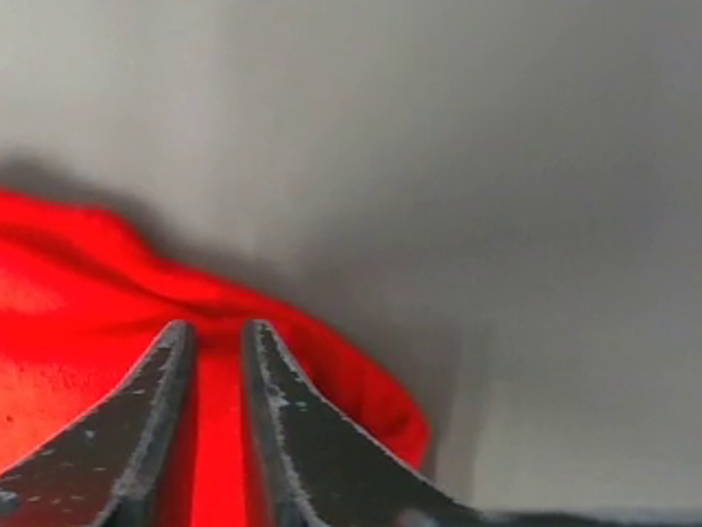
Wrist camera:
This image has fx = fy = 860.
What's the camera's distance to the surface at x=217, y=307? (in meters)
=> 0.159 meters
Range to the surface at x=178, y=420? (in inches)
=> 4.2 inches
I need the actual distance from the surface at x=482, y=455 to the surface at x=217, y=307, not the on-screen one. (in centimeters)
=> 5.4 centimeters
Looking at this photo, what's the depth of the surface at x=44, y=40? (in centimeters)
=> 16.3 centimeters
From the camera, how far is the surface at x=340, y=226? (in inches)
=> 6.0 inches
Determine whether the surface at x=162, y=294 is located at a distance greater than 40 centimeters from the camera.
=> no
